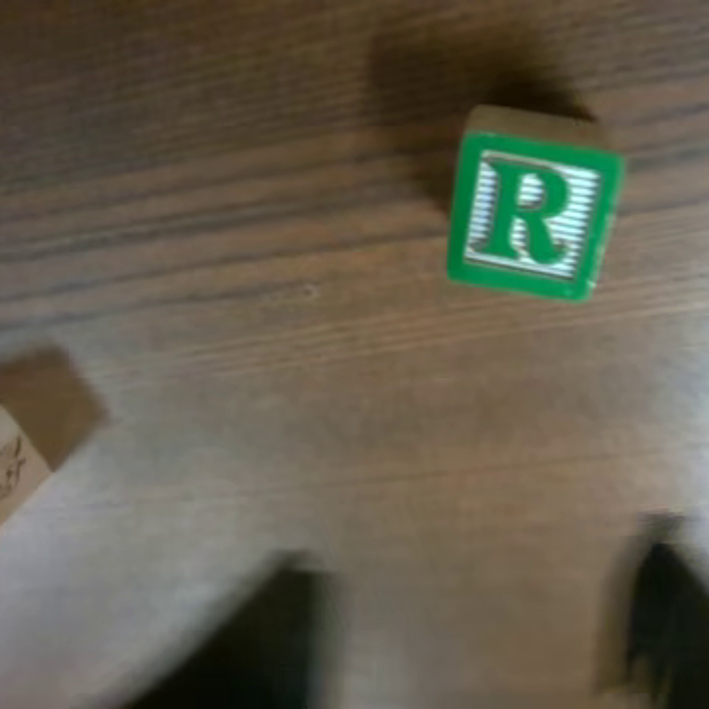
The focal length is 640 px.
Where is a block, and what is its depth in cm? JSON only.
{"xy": [540, 168], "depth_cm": 11.9}
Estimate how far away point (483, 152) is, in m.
0.119
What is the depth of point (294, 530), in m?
0.216
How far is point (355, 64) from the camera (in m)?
0.142
